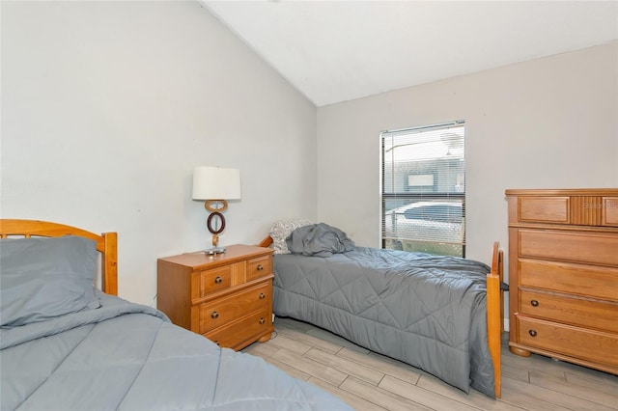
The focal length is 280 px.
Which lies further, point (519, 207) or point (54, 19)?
point (519, 207)

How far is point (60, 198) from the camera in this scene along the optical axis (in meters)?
1.63

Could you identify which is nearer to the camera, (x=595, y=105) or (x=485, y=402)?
(x=485, y=402)

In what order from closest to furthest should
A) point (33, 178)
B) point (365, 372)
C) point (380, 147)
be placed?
point (33, 178) → point (365, 372) → point (380, 147)

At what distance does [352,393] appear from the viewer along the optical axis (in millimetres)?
1712

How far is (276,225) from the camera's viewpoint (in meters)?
2.98

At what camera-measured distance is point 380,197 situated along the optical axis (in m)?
3.30

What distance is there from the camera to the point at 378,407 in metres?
1.59

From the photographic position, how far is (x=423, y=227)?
3.06m

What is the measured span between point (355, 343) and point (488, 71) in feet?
8.81

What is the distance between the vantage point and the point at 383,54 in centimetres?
262

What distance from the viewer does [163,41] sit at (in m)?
2.12

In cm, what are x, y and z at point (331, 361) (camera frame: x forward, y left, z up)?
(205, -16, -112)

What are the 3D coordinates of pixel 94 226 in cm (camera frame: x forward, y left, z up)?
(177, 134, -13)

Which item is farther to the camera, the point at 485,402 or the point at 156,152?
the point at 156,152

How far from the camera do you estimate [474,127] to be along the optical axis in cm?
271

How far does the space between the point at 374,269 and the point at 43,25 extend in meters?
2.54

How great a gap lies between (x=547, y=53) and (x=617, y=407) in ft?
8.23

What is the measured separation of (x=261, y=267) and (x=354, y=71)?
2164 mm

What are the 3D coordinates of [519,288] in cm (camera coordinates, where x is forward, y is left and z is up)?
(206, -152, -60)

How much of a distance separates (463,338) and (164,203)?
221cm

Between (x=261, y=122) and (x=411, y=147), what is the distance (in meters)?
1.65

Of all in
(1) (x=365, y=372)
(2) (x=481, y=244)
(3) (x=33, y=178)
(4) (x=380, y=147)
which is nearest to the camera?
(3) (x=33, y=178)
